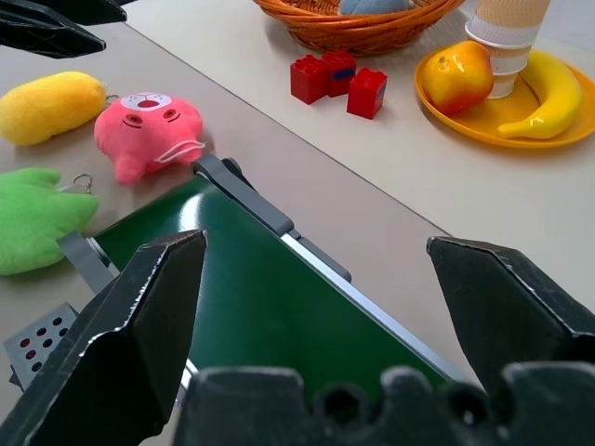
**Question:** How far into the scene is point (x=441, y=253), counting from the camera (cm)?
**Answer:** around 9.7 centimetres

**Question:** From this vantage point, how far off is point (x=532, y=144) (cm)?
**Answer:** around 33.6 centimetres

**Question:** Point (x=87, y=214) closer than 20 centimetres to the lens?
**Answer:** no

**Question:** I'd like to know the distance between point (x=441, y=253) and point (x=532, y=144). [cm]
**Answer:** around 30.9 centimetres

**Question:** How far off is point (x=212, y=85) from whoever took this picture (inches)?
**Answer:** around 17.4 inches

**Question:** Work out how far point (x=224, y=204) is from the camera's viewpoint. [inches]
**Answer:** around 9.2 inches

